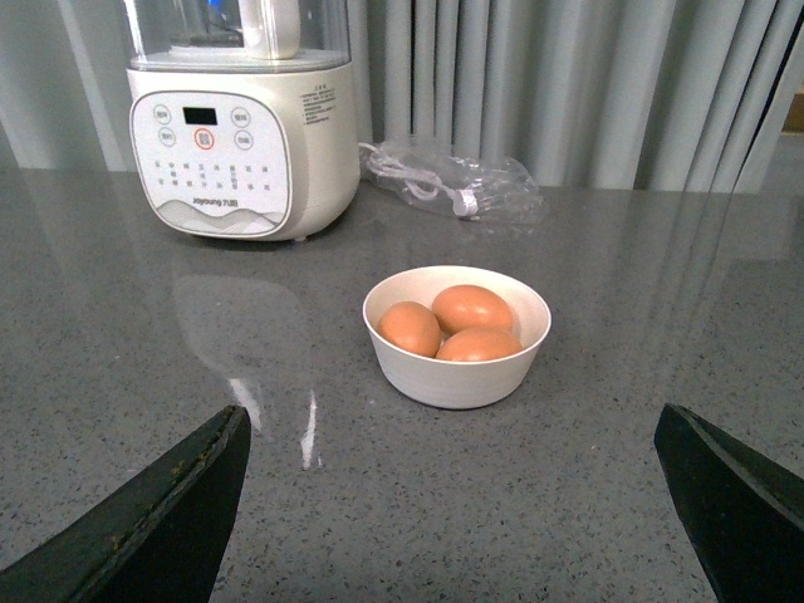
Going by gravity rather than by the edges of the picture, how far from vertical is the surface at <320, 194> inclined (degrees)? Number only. 3
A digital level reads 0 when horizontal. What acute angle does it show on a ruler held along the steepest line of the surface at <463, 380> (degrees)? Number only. 75
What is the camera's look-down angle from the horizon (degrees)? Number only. 30
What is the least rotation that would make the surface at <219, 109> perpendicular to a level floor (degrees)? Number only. 0
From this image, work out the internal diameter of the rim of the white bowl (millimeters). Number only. 109
